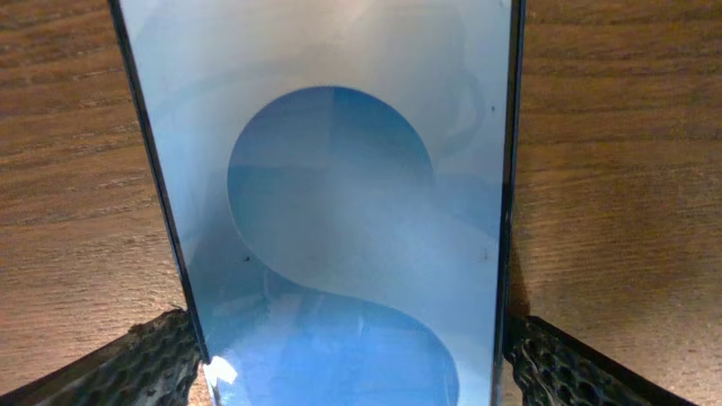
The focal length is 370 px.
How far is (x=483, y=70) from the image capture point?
70 millimetres

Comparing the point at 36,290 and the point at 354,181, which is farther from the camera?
the point at 36,290

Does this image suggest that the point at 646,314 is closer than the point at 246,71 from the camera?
No

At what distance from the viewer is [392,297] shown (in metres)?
0.084

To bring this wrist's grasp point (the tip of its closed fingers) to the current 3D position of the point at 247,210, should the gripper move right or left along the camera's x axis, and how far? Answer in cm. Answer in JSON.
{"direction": "left", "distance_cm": 2.3}

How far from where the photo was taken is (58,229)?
0.094m

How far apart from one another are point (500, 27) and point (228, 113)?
0.055m

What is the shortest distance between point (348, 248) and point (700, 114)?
8.3cm

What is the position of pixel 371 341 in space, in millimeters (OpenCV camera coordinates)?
(2, 33, 87)

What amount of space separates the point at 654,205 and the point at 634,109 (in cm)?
2.4

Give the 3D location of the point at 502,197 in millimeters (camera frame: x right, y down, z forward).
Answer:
(31, -1, 81)

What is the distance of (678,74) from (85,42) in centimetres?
12.8

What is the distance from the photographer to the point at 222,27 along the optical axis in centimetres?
6.9

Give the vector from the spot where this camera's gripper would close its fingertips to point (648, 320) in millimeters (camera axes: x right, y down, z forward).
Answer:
(77, -2, 1)

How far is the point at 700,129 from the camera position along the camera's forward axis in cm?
8.1

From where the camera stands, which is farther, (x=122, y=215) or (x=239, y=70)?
(x=122, y=215)

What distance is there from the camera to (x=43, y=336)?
0.342 feet

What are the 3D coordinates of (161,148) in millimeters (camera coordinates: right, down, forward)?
(-42, -12, 77)

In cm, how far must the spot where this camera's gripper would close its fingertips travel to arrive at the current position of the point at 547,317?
5.1

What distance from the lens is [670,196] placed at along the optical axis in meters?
0.086

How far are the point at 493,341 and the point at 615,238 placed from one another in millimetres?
39

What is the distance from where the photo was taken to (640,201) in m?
0.086

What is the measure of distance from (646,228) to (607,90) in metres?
0.036

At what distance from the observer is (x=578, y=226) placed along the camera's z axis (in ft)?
0.292
